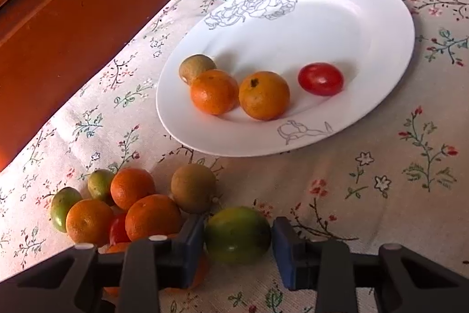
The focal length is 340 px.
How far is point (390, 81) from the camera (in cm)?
17.9
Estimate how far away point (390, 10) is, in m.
0.217
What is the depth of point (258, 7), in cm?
29.8
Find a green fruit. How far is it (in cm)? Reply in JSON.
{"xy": [237, 236], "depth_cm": 13.1}
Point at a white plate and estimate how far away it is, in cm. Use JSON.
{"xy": [346, 21], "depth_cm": 24.2}
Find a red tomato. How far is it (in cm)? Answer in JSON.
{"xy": [321, 79], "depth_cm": 19.5}
